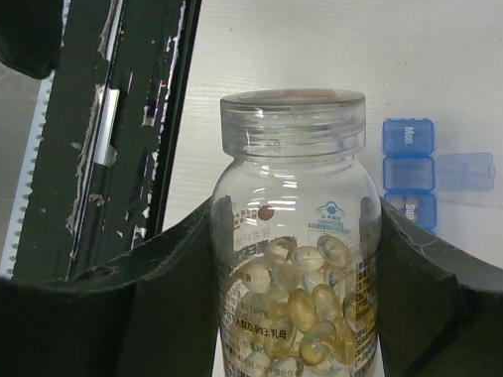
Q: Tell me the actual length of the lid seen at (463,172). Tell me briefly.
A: I'd say 39 millimeters.
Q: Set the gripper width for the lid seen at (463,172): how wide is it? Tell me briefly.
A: roughly 27 millimeters
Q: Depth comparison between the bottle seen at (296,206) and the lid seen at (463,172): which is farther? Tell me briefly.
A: The lid is further.
